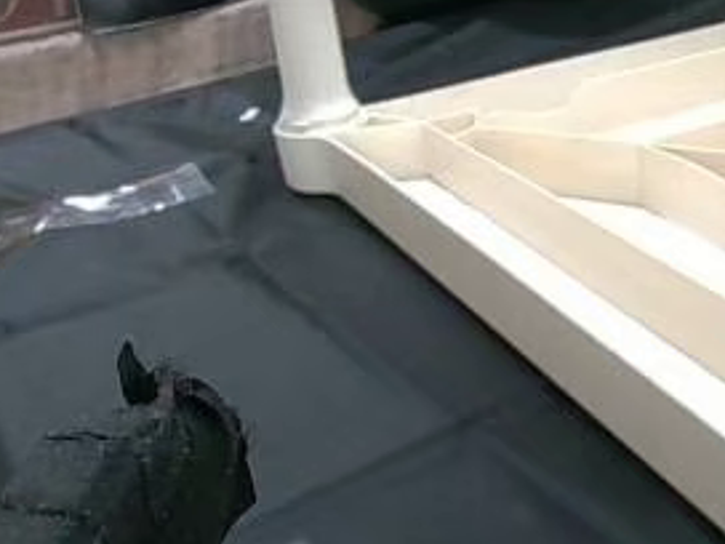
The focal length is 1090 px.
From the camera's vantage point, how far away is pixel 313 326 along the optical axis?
50.0cm

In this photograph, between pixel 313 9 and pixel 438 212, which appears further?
pixel 313 9

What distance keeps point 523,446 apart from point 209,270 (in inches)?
9.48

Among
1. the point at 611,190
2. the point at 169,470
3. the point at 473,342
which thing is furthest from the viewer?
the point at 611,190

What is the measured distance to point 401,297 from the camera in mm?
511

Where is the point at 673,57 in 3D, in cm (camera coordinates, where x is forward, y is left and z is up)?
(68.4, -20.0, 13.8)

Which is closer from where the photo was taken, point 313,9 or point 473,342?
point 473,342

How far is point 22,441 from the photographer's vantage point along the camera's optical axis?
452 millimetres

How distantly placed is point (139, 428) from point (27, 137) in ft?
2.667

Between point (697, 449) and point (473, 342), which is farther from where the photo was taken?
point (473, 342)

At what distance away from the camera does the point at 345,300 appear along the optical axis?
518 mm

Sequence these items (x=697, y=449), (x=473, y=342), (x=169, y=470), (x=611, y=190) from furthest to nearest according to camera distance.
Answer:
(x=611, y=190), (x=473, y=342), (x=697, y=449), (x=169, y=470)

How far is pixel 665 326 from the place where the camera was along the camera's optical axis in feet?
1.216

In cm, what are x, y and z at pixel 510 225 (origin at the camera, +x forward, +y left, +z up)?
(48.7, -6.7, 2.1)

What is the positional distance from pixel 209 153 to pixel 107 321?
0.765 feet

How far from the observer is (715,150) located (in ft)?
1.643

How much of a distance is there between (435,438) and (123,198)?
0.356m

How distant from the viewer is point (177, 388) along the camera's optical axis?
97 millimetres

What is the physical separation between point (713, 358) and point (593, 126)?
0.330 meters

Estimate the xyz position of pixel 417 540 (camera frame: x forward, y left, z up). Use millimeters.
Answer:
(351, -18, -87)

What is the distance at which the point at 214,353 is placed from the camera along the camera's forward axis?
1.612 ft

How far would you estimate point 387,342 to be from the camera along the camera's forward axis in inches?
18.58

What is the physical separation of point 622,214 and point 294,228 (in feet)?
0.595
